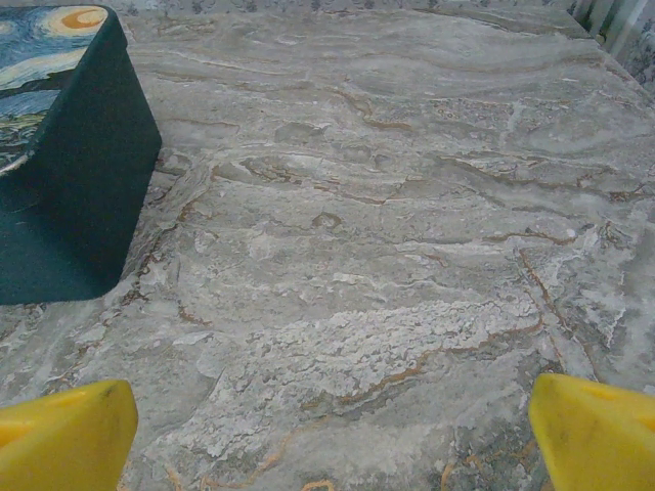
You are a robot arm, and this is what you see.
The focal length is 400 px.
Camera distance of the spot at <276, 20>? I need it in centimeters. Approx. 35cm
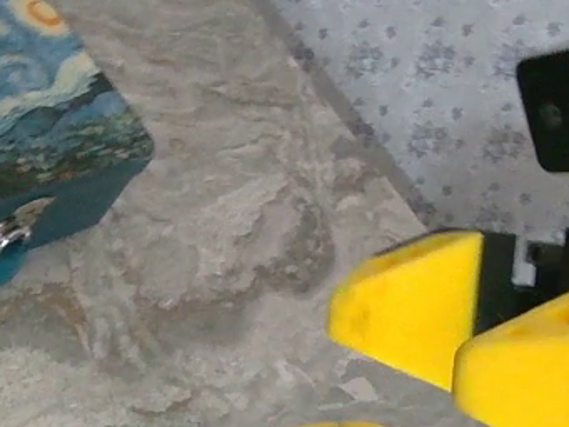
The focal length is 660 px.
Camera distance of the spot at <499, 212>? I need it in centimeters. Approx. 67cm
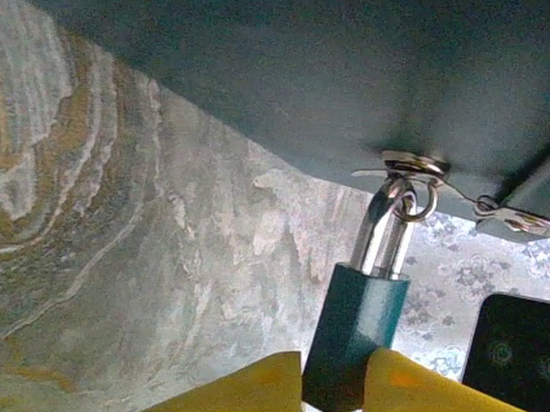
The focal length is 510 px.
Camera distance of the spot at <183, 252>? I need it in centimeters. Approx. 12cm
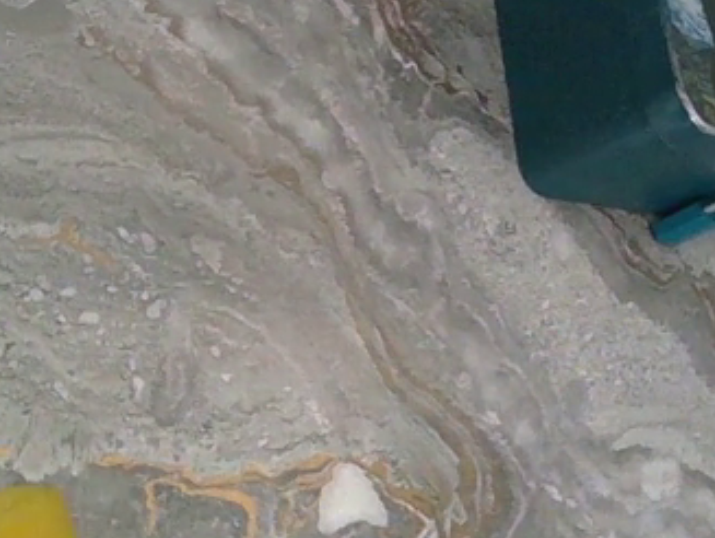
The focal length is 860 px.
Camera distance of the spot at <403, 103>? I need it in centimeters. Approx. 28cm
